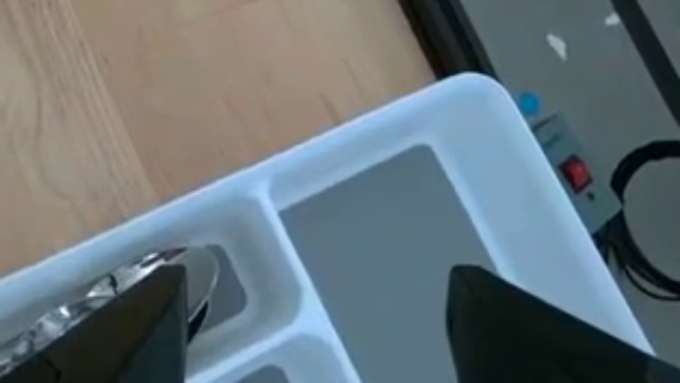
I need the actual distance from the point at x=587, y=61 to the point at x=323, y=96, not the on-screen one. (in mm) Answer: It comes to 1368 millimeters.
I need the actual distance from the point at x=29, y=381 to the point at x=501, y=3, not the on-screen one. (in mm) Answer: It comes to 1565 millimeters.
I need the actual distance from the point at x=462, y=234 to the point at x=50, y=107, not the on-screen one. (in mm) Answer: It comes to 200 millimeters.
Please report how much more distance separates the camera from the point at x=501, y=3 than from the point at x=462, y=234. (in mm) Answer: 1180 millimeters.
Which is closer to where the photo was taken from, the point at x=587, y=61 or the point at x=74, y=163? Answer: The point at x=74, y=163, I think.
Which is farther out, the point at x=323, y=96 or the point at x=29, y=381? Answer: Looks like the point at x=323, y=96.
